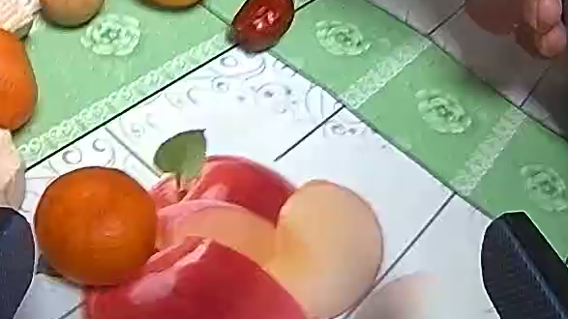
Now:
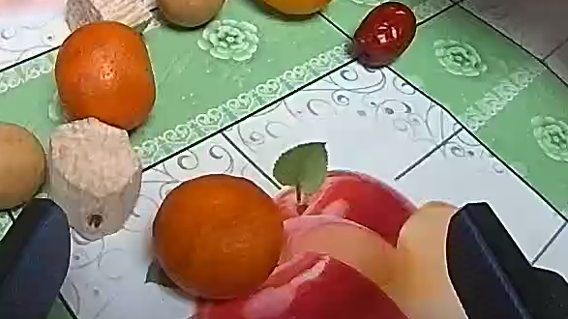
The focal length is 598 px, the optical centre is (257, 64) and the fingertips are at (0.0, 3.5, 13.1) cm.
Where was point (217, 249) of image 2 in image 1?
[88, 238]
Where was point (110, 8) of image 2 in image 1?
out of view
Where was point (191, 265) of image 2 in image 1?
[66, 254]
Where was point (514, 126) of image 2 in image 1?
[397, 101]
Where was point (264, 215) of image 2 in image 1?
[133, 203]
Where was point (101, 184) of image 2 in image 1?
out of view
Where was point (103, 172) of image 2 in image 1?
out of view
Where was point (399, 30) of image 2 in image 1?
[275, 14]
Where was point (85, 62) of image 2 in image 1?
out of view
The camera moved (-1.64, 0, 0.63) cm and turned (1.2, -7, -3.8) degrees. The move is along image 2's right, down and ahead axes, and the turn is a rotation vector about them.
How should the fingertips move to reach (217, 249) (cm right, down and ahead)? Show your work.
Same point in image 1: (88, 238)
Lens distortion: too large to triangulate
Depth ≈ 13.0 cm
Right of the camera ≈ -0.9 cm
Down from the camera ≈ 4.2 cm
Offset = (right, down, depth) - fingertips = (-0.9, 4.2, 13.0) - (0.0, 3.5, 13.1) = (-0.9, 0.7, -0.1) cm
Is that point where the fingertips would close? yes
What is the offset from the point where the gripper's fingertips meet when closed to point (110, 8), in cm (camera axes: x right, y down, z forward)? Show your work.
Same point in image 1: out of view, so can't triangulate
Depth ≈ 18.6 cm
Right of the camera = (x - centre x) * depth / focal length = (110 - 257) * 18.6 / 598 = -4.6 cm
Down from the camera = (y - centre y) * depth / focal length = (8 - 64) * 18.6 / 598 = -1.7 cm
Offset = (right, down, depth) - fingertips = (-4.6, -1.7, 18.6) - (0.0, 3.5, 13.1) = (-4.6, -5.2, 5.5) cm
Is that point where the fingertips would close? no
